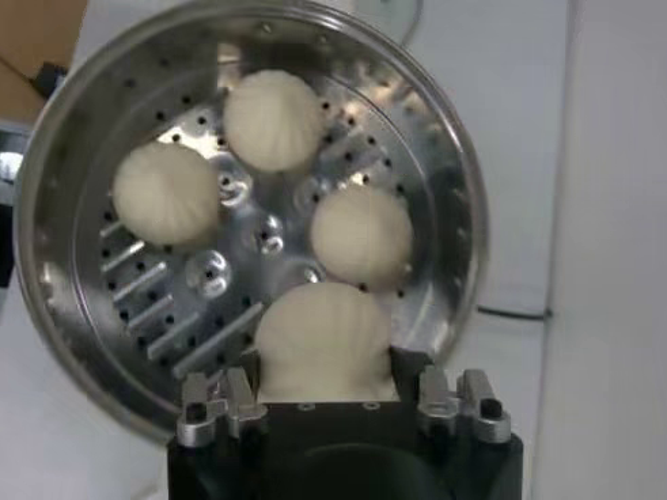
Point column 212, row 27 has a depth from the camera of 0.307 m.
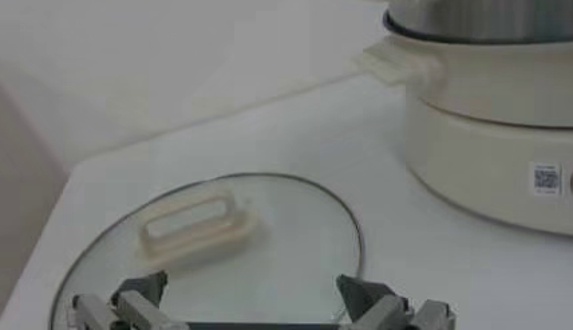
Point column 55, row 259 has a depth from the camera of 0.440 m.
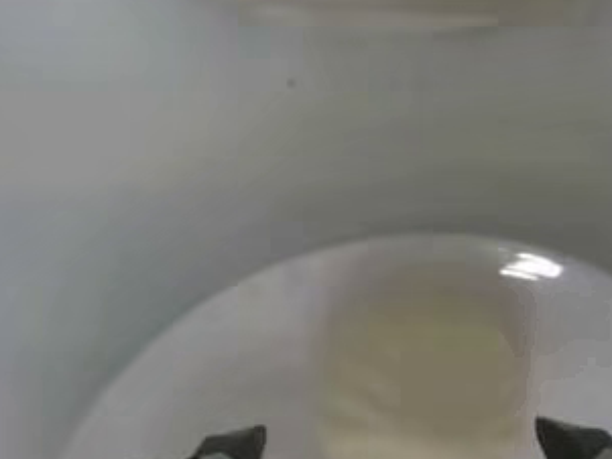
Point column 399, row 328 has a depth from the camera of 0.251 m.
